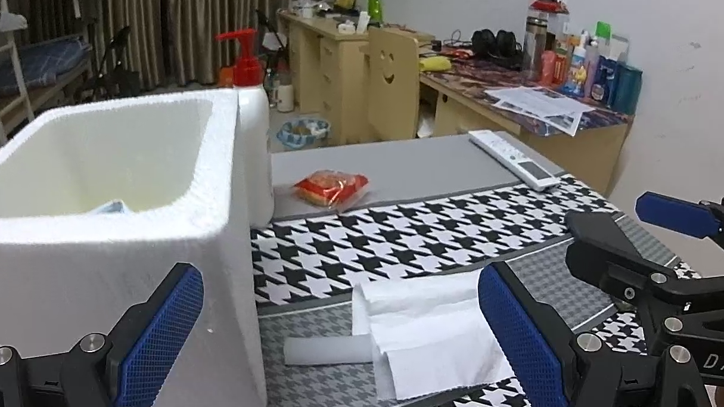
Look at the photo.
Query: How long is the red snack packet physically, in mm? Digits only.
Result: 77
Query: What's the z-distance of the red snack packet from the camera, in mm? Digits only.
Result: 410
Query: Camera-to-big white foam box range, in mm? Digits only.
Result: 106
